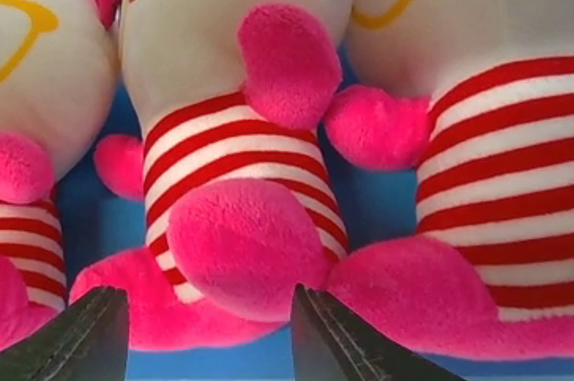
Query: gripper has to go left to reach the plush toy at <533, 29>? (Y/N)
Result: N.
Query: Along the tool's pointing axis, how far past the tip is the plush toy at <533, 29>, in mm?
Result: 71 millimetres.
